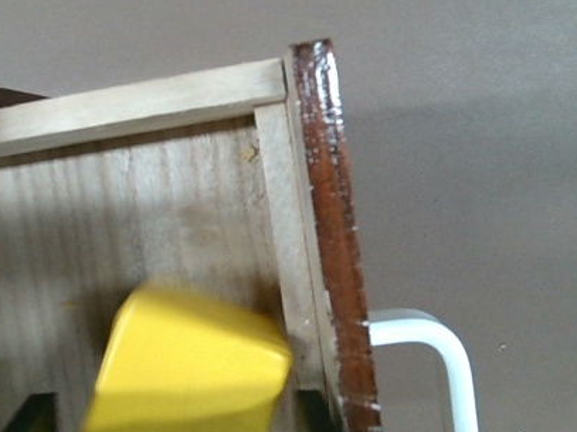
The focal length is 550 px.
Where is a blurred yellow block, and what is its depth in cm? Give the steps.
Pixel: (183, 391)
Edge pixels: (100, 370), (271, 422)
Apparent size = √((271 - 100)² + (422 - 370)²) = 179 px
True size ≈ 4.6 cm
Depth = focal length · true size / apparent size = 550 · 4.6 / 179 = 14.1 cm
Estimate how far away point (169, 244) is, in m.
0.17
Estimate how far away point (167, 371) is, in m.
0.14
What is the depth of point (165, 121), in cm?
15.3
